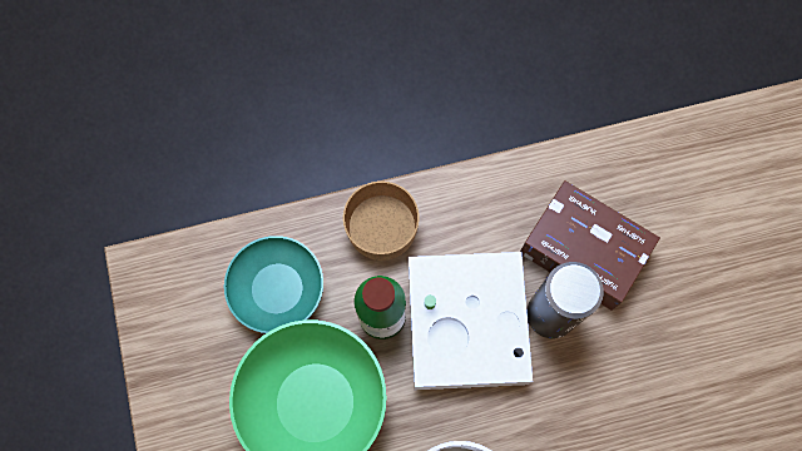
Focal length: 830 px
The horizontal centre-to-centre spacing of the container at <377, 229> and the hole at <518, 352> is 0.199 metres.
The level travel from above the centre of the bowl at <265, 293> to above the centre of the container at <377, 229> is 0.132 metres.
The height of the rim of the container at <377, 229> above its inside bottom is 0.037 metres.
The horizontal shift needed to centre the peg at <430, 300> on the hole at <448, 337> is 0.039 metres.
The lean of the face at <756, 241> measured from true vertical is 90 deg.
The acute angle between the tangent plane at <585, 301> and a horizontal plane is 0 deg.
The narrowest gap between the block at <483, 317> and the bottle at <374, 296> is 0.005 metres.
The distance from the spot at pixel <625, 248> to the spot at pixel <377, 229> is 0.263 metres.
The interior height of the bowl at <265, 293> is 0.024 metres.
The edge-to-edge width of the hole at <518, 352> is 0.011 metres.
